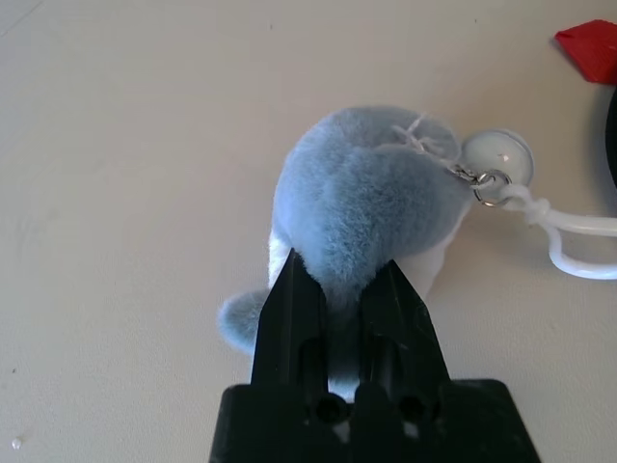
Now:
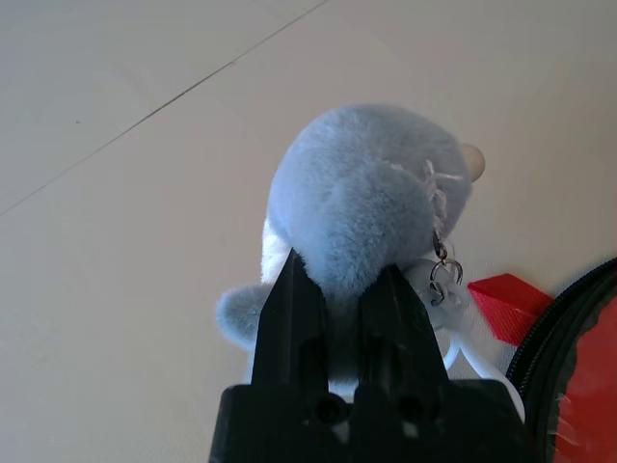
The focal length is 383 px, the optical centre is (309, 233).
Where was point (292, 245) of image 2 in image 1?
moved
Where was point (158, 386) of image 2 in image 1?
[262, 192]
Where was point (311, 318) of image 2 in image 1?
on the gripper
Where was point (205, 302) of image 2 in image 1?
[295, 107]
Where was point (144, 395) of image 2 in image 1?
[248, 204]
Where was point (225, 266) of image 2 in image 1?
[308, 69]
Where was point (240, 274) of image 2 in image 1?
[329, 74]
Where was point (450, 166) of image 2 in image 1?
moved
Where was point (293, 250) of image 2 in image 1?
moved
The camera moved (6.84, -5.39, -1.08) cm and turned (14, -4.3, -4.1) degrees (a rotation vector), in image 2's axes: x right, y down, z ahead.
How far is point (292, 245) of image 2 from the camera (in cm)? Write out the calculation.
Same point in image 1: it moved, so can't triangulate
Estimated depth: about 11.3 cm
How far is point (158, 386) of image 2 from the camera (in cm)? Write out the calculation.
Same point in image 1: (262, 192)
Lens distortion: small
Corrected for the turn = (262, 192) rotated by (-14, 4.3, 4.1) degrees = (291, 284)
Disparity in x = 291 - 158 = 133 px
Pixels from centre = 291 - 309 = -18 px
Depth = (focal length * move right - pixels from centre * move ahead) / disparity = (383 * 6.84 - (-18) * (-1.08)) / 133 = (2619.72 - 19.44) / 133 = 2600.28 / 133 = 19.6 cm
